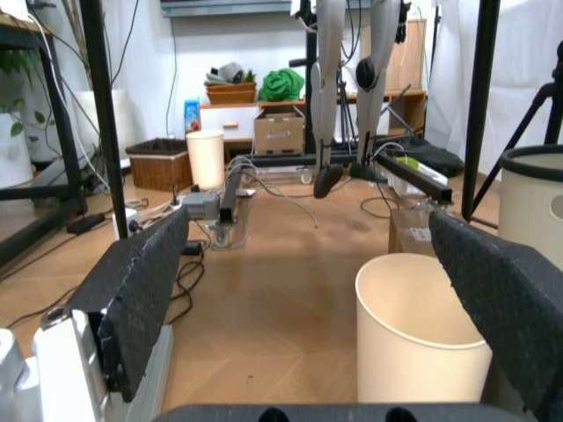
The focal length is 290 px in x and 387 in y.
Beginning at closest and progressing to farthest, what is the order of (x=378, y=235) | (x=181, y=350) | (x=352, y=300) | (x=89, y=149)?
(x=181, y=350)
(x=352, y=300)
(x=378, y=235)
(x=89, y=149)

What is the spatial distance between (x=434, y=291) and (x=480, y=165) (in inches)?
58.52

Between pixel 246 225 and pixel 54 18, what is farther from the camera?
pixel 54 18

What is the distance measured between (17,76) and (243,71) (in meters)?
1.77

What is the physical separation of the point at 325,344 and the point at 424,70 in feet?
6.86

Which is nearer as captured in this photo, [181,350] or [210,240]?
[181,350]

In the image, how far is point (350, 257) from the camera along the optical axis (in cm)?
115.2

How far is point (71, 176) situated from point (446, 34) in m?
2.48

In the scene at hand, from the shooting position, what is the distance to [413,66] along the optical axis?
87.71 inches

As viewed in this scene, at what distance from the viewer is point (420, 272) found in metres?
0.58

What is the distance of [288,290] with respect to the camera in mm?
985

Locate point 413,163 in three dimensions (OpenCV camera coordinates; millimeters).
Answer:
(867, -245, 1866)

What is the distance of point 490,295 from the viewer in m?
0.10

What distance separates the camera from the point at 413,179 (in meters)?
1.45

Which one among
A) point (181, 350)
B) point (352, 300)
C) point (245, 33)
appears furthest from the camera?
point (245, 33)

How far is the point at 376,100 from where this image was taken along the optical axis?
46.18 inches

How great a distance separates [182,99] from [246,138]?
2.310ft

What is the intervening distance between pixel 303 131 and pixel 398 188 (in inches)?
29.53

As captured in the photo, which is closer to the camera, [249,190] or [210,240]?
[210,240]

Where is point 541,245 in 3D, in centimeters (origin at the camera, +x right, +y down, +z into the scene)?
(34.2, 3.2, 37.1)

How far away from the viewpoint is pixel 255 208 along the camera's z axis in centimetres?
160.2

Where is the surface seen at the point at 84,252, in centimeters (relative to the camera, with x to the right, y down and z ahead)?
(-86.6, 12.9, 123.6)

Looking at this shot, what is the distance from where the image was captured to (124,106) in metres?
2.22
